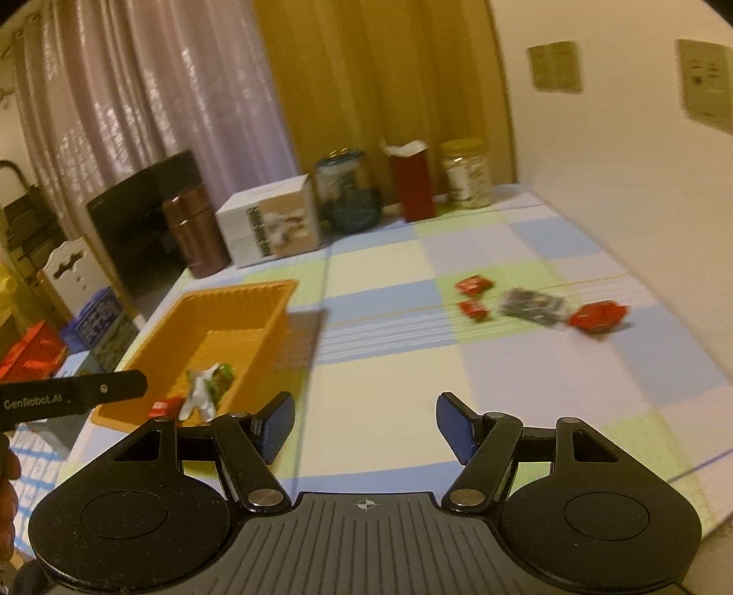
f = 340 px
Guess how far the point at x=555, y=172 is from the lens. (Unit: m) 0.551
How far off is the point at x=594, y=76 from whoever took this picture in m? 0.315
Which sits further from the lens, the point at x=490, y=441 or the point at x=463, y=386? point at x=463, y=386
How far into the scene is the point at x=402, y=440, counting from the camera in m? 0.296
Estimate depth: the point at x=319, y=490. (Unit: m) 0.271
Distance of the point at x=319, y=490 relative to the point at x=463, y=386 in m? 0.171
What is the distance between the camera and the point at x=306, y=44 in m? 0.554
